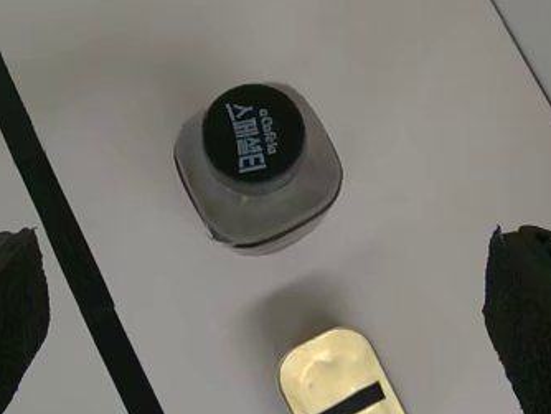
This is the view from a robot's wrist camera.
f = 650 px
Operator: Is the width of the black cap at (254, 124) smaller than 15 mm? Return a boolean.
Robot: False
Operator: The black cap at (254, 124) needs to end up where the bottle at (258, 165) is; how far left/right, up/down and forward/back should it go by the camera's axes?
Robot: Right by 1 mm, down by 15 mm, back by 2 mm.
